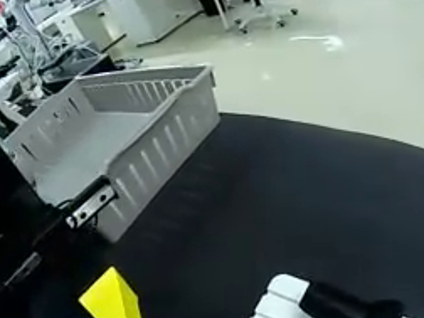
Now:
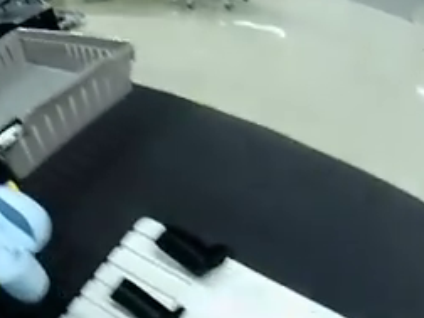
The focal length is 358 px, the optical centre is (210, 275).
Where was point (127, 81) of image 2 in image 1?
[212, 111]
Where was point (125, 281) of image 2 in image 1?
out of view
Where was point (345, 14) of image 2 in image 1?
[394, 6]
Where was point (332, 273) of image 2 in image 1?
out of view
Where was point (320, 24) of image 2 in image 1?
[375, 22]
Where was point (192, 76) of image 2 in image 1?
[268, 100]
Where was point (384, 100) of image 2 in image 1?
out of view
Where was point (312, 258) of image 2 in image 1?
out of view
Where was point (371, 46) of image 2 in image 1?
out of view
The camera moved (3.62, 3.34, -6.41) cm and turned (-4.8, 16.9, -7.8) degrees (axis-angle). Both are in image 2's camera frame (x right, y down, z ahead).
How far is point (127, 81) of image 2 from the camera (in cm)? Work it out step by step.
Match in image 1: (212, 111)
Lens distortion: too large to triangulate
Depth ≈ 43.5 cm
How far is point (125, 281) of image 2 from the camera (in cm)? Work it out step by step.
Match in image 1: out of view, so can't triangulate
Depth ≈ 27.5 cm
